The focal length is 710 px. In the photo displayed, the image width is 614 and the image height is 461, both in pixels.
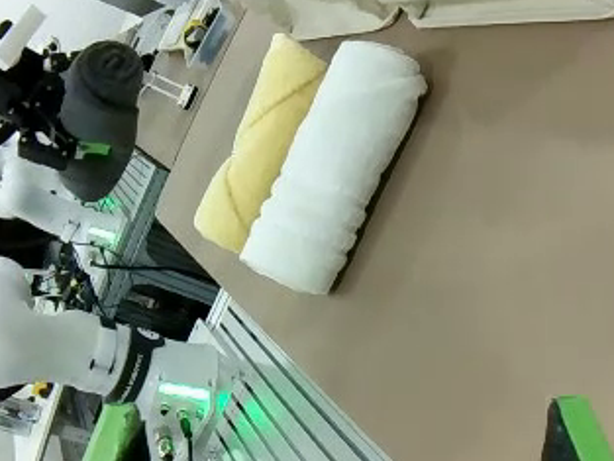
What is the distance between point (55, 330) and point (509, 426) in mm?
734

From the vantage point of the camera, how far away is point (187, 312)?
2201mm

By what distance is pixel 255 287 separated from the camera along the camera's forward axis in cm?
72.6

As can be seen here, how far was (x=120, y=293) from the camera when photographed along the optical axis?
2089mm

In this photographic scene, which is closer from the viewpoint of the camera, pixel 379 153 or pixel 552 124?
pixel 552 124

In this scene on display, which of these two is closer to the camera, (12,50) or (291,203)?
(291,203)

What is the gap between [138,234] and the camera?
2120 mm

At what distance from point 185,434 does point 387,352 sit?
623mm

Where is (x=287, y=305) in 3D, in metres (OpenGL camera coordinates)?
(-0.018, -0.068, -0.650)

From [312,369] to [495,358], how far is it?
0.202 m

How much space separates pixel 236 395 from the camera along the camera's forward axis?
1.009 metres

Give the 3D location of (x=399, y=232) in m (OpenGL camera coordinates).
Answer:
(0.070, -0.001, -0.538)

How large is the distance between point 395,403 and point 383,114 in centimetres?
22.3

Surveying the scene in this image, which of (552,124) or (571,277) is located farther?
(552,124)

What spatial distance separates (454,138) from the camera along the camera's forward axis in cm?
52.3

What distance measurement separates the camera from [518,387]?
379 mm

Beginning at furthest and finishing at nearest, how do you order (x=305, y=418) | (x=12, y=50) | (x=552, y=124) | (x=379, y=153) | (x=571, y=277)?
1. (x=305, y=418)
2. (x=12, y=50)
3. (x=379, y=153)
4. (x=552, y=124)
5. (x=571, y=277)

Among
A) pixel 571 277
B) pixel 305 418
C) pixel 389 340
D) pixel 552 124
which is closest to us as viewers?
pixel 571 277

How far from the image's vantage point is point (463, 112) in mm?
522

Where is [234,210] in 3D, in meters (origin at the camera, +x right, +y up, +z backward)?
(-0.073, 0.020, -0.709)

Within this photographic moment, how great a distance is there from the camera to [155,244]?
214.3cm

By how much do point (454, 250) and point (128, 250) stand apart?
175.5 centimetres

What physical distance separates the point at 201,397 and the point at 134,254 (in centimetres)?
117.5
